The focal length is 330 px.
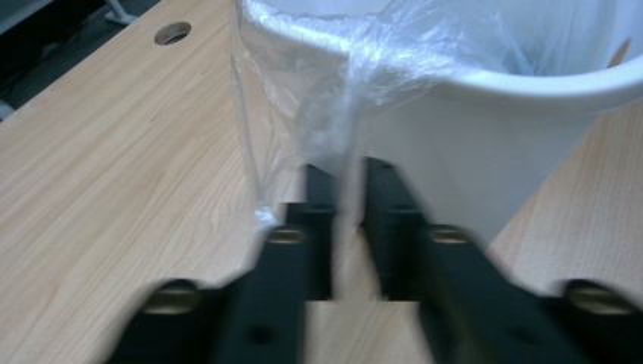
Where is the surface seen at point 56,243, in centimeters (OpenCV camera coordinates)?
(-21.4, 4.9, 26.4)

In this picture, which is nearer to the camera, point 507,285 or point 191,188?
point 507,285

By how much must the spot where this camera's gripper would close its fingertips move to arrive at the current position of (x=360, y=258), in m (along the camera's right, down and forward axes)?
(0.016, 0.043, 0.104)

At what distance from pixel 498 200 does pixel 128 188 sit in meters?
0.282

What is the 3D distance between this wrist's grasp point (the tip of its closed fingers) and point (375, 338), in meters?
0.115

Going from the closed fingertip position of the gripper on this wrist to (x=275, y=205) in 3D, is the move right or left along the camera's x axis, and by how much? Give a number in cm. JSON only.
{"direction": "left", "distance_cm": 4.4}

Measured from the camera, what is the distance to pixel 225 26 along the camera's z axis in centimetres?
40.4

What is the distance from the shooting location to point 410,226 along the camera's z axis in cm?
8.3

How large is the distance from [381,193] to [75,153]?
34.6 centimetres

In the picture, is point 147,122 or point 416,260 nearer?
point 416,260

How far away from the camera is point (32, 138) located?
0.345 meters

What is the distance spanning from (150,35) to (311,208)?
1.468ft

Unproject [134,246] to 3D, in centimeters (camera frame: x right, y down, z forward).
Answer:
(-14.4, 4.9, 25.1)

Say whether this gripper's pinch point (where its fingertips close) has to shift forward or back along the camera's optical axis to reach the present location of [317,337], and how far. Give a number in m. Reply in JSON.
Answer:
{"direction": "forward", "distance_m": 0.082}

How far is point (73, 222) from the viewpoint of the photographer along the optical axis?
0.273 metres

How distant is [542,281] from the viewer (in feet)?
0.632

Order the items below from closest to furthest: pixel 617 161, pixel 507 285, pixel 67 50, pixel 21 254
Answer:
pixel 507 285 < pixel 617 161 < pixel 21 254 < pixel 67 50

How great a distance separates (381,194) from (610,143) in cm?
24.1

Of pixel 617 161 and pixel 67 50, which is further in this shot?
pixel 67 50

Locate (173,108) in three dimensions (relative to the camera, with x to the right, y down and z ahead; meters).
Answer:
(-0.151, -0.075, 0.334)

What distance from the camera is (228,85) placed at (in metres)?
0.339

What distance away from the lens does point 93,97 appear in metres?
0.367

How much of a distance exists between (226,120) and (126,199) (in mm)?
110

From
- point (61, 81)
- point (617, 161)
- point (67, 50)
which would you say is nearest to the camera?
point (617, 161)

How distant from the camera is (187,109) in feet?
1.077

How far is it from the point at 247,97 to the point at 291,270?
28.2 centimetres

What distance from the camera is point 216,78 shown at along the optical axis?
35.0 centimetres
